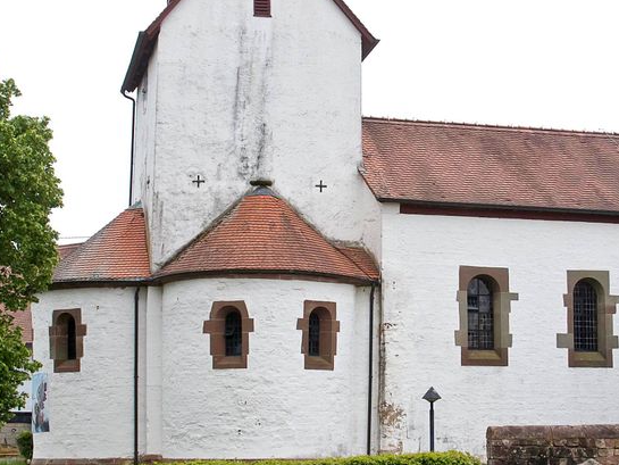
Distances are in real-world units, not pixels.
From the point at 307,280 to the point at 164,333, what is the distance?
11.8 ft

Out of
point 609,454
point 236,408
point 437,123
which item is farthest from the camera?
point 437,123

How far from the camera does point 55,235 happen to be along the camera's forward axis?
2318 centimetres

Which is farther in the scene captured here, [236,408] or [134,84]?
[134,84]

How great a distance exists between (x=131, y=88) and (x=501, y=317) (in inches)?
492

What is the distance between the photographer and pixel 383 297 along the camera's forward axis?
93.6 feet

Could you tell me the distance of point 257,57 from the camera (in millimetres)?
29775

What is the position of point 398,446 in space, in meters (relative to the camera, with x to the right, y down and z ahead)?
(2.09, 5.04, 28.00)

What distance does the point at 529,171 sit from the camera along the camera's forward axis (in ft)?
105

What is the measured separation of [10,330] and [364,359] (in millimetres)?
8175

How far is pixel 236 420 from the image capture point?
26.0 m

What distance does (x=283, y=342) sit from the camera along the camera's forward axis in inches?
1037

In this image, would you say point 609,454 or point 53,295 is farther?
point 53,295

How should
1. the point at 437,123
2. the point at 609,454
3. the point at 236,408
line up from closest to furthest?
the point at 609,454
the point at 236,408
the point at 437,123

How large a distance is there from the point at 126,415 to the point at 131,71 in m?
9.89

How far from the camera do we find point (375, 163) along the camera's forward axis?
30589 millimetres

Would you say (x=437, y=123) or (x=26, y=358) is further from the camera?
(x=437, y=123)

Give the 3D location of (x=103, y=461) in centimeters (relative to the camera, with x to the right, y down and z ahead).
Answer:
(-472, 525, 2773)

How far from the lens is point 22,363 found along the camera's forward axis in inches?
911

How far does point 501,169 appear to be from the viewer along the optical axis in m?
31.6

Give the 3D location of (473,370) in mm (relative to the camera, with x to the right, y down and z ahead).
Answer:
(3996, 3361, 28874)

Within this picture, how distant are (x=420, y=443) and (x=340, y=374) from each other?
115 inches

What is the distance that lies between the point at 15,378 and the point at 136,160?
11869mm
